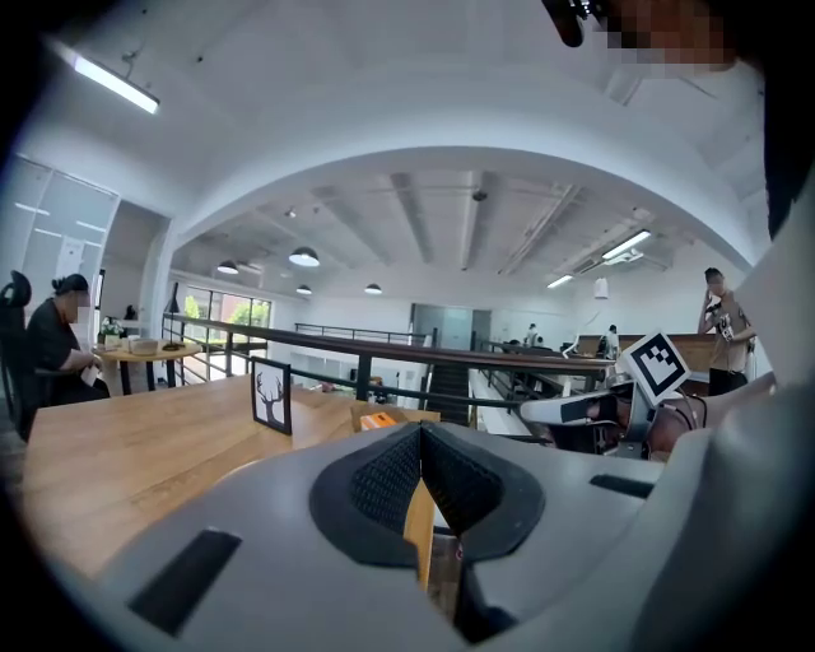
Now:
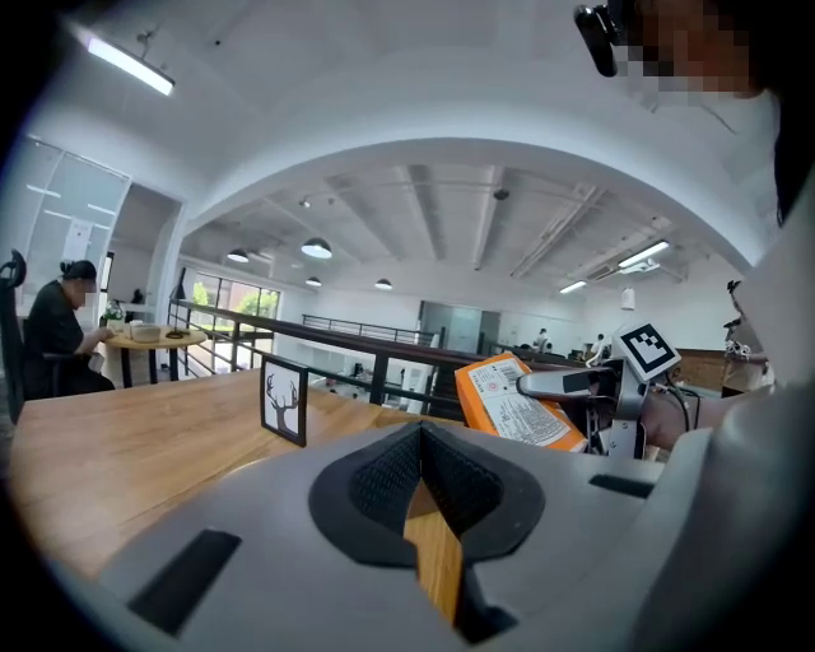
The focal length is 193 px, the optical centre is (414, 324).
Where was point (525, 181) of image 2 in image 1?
[504, 181]
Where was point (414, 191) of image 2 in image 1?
[397, 197]
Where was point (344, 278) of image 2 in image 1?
[334, 285]
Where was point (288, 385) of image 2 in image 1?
[274, 381]
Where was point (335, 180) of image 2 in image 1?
[320, 190]
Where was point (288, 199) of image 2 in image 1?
[274, 210]
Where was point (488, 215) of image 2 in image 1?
[471, 217]
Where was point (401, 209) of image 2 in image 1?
[386, 214]
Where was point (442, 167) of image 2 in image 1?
[423, 172]
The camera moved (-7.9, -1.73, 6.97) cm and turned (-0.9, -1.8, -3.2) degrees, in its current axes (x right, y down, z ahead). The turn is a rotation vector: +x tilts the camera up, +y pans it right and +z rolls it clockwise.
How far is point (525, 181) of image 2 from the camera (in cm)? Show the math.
Match in image 1: (504, 181)
Lens distortion: too large to triangulate
Depth ~ 253.0 cm
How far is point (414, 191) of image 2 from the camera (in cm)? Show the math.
Match in image 1: (397, 197)
Lens distortion: too large to triangulate
Depth ~ 337.6 cm
